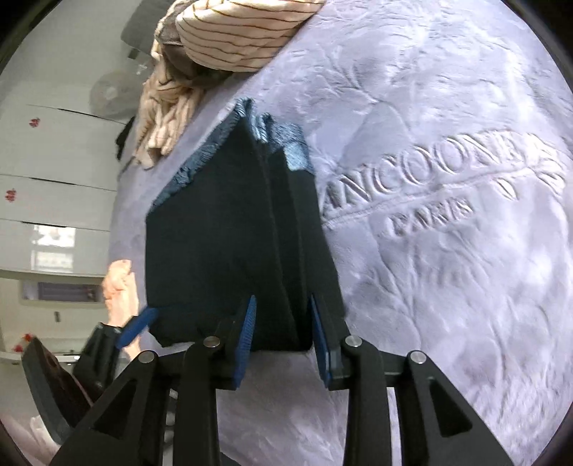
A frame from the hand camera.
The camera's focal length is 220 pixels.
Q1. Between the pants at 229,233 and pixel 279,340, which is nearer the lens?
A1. Pixel 279,340

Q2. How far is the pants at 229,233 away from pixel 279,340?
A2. Around 8 cm

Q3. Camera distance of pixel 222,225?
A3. Around 16 cm

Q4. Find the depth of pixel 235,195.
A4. Around 15 cm

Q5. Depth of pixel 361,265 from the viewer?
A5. Around 14 cm

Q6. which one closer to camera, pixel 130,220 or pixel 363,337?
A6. Pixel 363,337

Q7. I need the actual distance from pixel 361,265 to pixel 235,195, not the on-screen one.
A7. Around 10 cm

